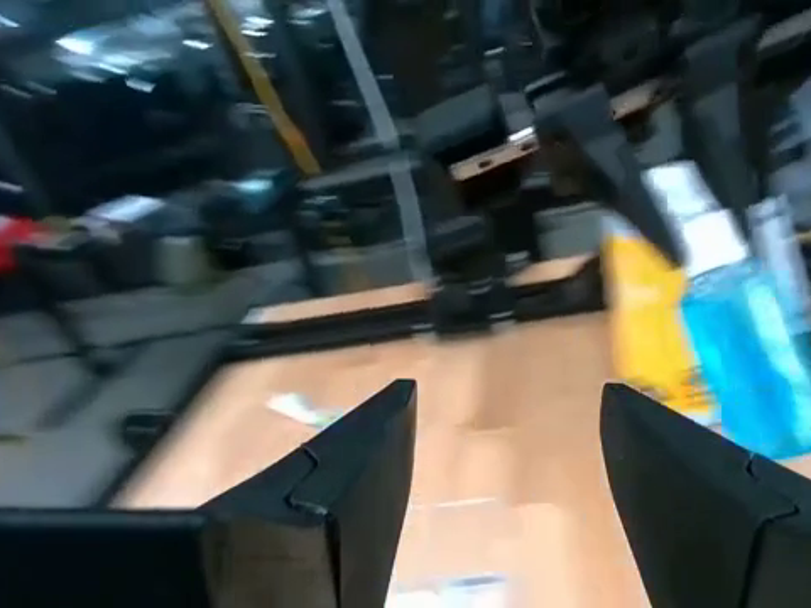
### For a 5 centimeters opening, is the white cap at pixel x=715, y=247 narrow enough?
Yep

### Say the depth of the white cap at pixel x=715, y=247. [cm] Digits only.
20

